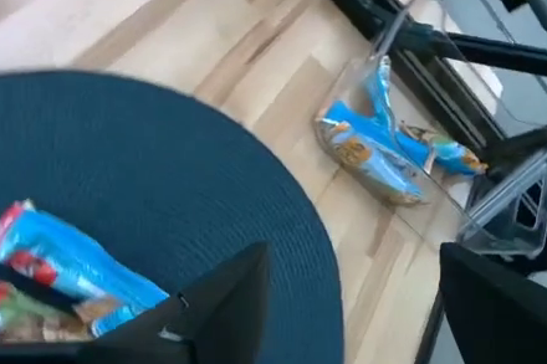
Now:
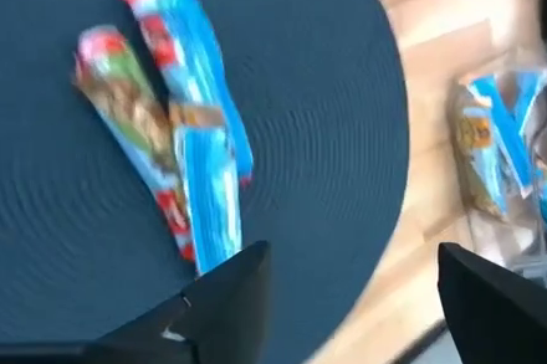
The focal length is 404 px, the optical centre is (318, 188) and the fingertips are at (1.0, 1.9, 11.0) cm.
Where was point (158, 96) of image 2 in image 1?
[60, 308]
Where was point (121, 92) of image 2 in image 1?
[23, 329]
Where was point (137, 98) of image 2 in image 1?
[41, 324]
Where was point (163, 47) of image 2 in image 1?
[41, 270]
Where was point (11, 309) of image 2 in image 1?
out of view
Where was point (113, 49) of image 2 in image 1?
[0, 298]
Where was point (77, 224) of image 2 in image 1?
out of view
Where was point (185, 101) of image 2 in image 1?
[85, 298]
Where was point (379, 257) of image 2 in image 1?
[341, 304]
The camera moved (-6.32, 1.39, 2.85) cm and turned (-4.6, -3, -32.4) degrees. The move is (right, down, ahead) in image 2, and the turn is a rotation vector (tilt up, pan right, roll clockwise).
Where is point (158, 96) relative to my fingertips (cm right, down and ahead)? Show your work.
Match in image 1: (60, 308)
Lens distortion: small
Without the rotation = (60, 308) rotated by (4.6, 3, 32.4) degrees = (75, 128)
Parallax in x = 75 - 158 = -83 px
Pixels from centre = 75 - 318 = -243 px
Depth = (focal length × move right - pixels from centre × move ahead) / parallax = (404 × (-6.32) - (-243) × 2.85) / (-83) = (-2553.28 - (-692.55)) / (-83) = -1860.73 / (-83) = 22.4 cm
Right of the camera = (x - centre x) × depth / focal length = (158 - 318) × 22.4 / 404 = -8.9 cm
Down from the camera = (y - centre y) × depth / focal length = (96 - 188) × 22.4 / 404 = -5.1 cm
Offset = (right, down, depth) - fingertips = (-8.9, -5.1, 22.4) - (1.0, 1.9, 11.0) = (-9.9, -7.0, 11.4) cm
Is that point where the fingertips would close? no
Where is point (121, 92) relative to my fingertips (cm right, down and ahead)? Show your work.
Match in image 1: (23, 329)
Lens distortion: small
Without the rotation = (23, 329) rotated by (4.6, 3, 32.4) degrees = (36, 126)
Parallax in x = 36 - 121 = -85 px
Pixels from centre = 36 - 318 = -282 px
Depth = (focal length × move right - pixels from centre × move ahead) / parallax = (404 × (-6.32) - (-282) × 2.85) / (-85) = (-2553.28 - (-803.7)) / (-85) = -1749.58 / (-85) = 20.6 cm
Right of the camera = (x - centre x) × depth / focal length = (121 - 318) × 20.6 / 404 = -10.0 cm
Down from the camera = (y - centre y) × depth / focal length = (92 - 188) × 20.6 / 404 = -4.9 cm
Offset = (right, down, depth) - fingertips = (-10.0, -4.9, 20.6) - (1.0, 1.9, 11.0) = (-11.0, -6.8, 9.6) cm
Is that point where the fingertips would close? no
